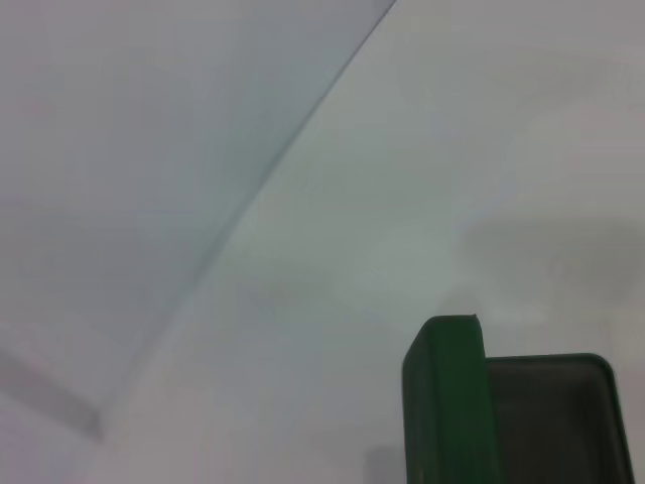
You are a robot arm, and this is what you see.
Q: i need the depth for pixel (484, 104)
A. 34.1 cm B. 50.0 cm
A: B
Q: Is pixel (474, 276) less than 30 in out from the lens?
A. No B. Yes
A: B
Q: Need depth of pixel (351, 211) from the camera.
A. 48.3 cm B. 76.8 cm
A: A
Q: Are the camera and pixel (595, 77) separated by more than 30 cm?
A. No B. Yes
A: B
